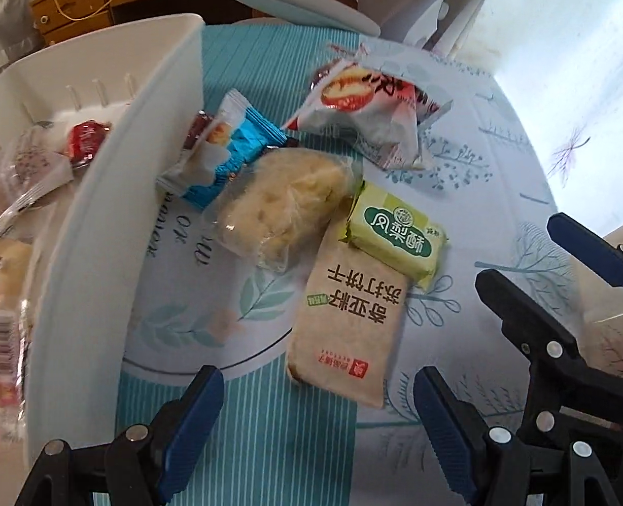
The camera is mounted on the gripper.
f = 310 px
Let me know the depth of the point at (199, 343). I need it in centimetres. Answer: 16.3 centimetres
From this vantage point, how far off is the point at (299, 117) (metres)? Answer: 0.199 metres
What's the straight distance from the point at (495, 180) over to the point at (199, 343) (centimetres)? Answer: 27.8 centimetres
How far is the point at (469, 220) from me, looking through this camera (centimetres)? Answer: 22.3 centimetres
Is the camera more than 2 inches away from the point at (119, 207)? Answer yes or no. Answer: yes
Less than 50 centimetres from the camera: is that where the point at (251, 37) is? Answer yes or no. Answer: yes
